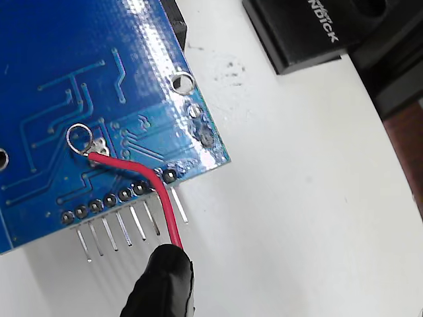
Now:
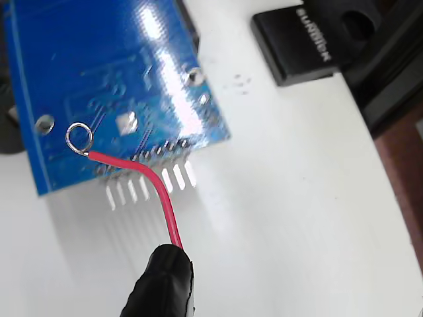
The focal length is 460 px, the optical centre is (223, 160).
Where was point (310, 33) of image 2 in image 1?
[314, 9]
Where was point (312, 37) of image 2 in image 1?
[316, 15]
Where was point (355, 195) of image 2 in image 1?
[371, 196]
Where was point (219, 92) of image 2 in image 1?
[210, 85]
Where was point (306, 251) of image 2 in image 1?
[318, 265]
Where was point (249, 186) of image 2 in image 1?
[250, 195]
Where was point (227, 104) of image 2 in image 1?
[219, 99]
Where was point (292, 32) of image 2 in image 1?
[292, 10]
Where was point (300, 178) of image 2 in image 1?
[308, 181]
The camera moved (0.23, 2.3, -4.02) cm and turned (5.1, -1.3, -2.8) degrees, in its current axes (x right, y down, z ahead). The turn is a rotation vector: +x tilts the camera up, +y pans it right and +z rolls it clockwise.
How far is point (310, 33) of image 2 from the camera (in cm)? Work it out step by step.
Same point in image 1: (314, 9)
Lens distortion: too large to triangulate
Estimated depth ≈ 28.0 cm
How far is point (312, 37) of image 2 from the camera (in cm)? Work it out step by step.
Same point in image 1: (316, 15)
Lens distortion: too large to triangulate
Estimated depth ≈ 27.9 cm
